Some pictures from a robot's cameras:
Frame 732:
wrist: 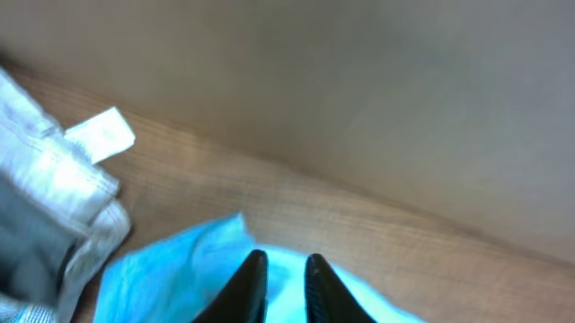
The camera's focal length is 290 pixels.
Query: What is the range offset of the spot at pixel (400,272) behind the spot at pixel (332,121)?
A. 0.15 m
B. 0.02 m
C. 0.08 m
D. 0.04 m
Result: C
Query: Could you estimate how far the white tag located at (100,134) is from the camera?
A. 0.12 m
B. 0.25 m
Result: B
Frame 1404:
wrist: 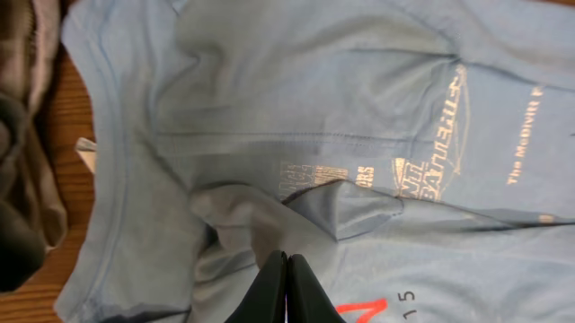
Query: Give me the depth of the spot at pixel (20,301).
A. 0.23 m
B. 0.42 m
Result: A
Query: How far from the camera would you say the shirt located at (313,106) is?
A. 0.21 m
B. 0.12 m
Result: A
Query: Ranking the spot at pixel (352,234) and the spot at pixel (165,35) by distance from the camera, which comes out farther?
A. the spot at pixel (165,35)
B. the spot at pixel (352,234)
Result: B
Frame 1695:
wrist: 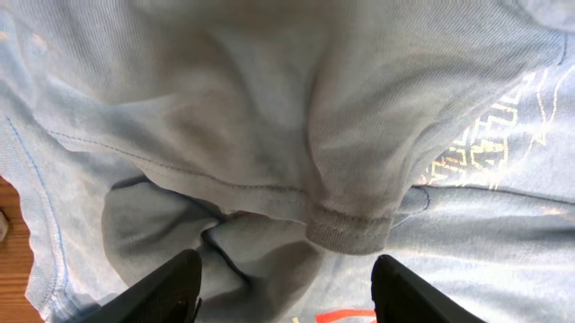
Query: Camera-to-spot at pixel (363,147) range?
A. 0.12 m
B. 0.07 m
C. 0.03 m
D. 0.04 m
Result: A
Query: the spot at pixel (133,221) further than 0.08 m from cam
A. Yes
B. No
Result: A
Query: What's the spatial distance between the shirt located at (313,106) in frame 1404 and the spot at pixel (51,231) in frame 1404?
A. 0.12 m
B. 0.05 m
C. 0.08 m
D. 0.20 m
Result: D
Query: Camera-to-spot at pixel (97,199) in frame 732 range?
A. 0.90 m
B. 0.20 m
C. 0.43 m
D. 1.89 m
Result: B
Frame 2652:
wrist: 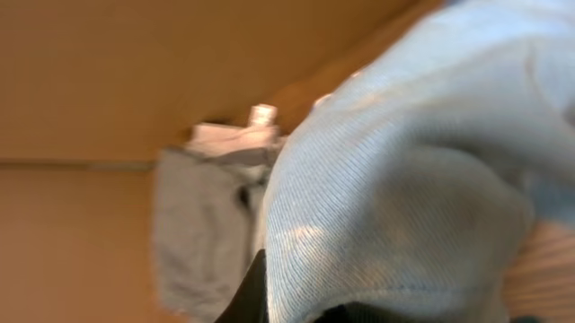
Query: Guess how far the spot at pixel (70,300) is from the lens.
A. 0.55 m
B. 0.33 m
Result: A
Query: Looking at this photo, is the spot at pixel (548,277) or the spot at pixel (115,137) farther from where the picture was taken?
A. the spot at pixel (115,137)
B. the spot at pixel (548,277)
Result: A
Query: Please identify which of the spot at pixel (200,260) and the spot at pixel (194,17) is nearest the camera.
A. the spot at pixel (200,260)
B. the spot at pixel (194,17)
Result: B
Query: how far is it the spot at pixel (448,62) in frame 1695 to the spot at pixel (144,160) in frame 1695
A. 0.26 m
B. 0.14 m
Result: B
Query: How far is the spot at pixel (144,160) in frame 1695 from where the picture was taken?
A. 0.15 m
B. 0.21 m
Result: A
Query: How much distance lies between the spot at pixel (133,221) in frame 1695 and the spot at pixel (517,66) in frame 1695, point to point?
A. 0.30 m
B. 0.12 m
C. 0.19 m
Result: C
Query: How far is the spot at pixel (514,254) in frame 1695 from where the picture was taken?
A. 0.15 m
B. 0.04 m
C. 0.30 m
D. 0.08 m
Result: A
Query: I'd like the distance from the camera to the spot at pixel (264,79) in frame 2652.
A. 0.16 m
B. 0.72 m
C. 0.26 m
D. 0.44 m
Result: D
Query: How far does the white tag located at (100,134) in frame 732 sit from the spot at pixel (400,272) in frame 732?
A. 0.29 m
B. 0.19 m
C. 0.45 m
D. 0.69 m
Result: A
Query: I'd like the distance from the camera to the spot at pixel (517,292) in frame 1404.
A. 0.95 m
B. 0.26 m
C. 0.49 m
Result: B
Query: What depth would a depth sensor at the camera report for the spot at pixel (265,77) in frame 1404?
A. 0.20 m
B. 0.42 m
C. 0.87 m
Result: A
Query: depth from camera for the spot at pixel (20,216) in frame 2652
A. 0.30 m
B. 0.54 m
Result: B
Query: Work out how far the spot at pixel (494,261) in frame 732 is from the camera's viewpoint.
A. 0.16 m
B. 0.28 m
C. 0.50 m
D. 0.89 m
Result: B
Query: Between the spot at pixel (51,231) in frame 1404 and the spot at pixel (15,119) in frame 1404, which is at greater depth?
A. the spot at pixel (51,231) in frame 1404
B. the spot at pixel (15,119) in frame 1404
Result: A
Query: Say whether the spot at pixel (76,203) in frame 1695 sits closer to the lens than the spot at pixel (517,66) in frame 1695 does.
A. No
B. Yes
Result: A
